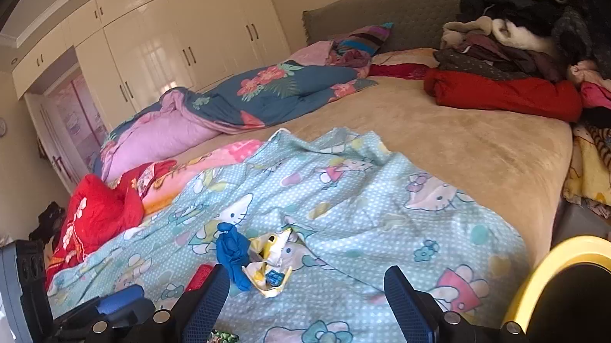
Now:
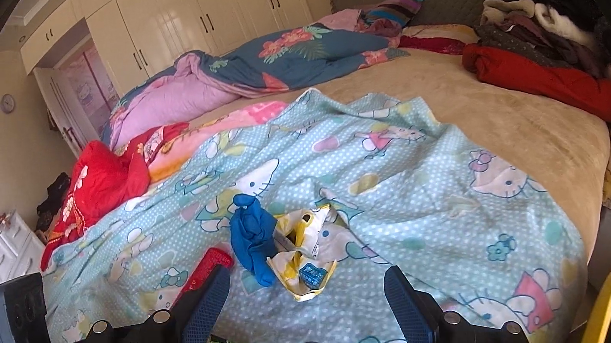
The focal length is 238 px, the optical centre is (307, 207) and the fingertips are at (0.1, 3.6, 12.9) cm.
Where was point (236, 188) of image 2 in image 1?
[220, 218]
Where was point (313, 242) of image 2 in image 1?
[277, 256]
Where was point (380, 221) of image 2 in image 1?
[328, 238]
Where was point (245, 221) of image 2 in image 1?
[226, 242]
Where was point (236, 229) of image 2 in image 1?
[220, 249]
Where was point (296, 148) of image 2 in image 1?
[266, 184]
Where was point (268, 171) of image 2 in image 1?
[245, 204]
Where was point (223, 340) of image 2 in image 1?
[213, 330]
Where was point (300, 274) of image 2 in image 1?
[266, 277]
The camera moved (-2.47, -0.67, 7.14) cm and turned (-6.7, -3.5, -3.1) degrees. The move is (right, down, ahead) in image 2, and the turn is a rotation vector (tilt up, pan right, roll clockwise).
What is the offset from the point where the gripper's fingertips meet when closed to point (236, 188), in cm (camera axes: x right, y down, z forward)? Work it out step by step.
Same point in image 1: (220, 218)
Lens distortion: small
Without the rotation = (220, 218) rotated by (6.7, 3.5, 3.1) degrees = (236, 186)
Disparity in y = 186 - 188 = -2 px, too small to triangulate
Depth ~ 28.7 cm
Right of the camera ~ -8.7 cm
Down from the camera ~ -2.4 cm
Offset = (right, down, depth) - fingertips = (-8.7, -2.4, 28.7) - (0.1, 3.6, 12.9) = (-8.8, -6.0, 15.8) cm
Between the fingers? no
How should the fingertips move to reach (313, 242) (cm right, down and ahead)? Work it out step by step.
Same point in image 1: (277, 256)
Lens distortion: small
Without the rotation = (277, 256) rotated by (6.7, 3.5, 3.1) degrees = (290, 226)
Disparity in x = 290 - 313 = -23 px
Pixels from centre = 290 - 307 = -17 px
Depth = (focal length * move right - pixels from centre * move ahead) / disparity = (238 * (-2.47) - (-17) * 7.14) / (-23) = (-587.86 - (-121.38)) / (-23) = -466.48 / (-23) = 20.3 cm
Right of the camera = (x - centre x) * depth / focal length = (313 - 307) * 20.3 / 238 = 0.5 cm
Down from the camera = (y - centre y) * depth / focal length = (242 - 207) * 20.3 / 238 = 3.0 cm
Offset = (right, down, depth) - fingertips = (0.5, 3.0, 20.3) - (0.1, 3.6, 12.9) = (0.4, -0.6, 7.4) cm
Between the fingers? no
